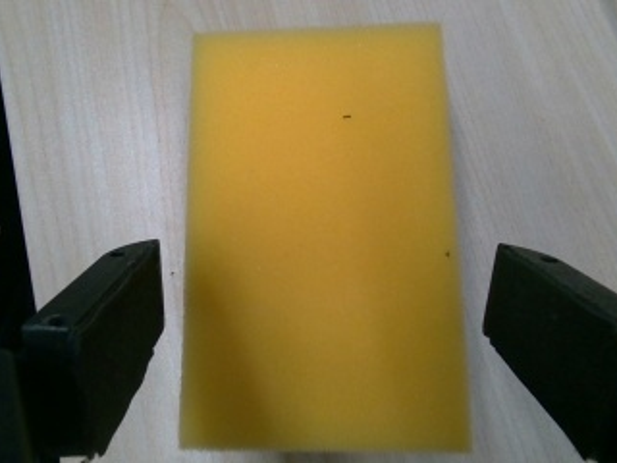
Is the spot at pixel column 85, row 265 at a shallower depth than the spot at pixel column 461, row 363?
no
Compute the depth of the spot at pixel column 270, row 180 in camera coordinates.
10.9 centimetres
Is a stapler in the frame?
no
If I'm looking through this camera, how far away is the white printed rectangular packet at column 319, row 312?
not in frame
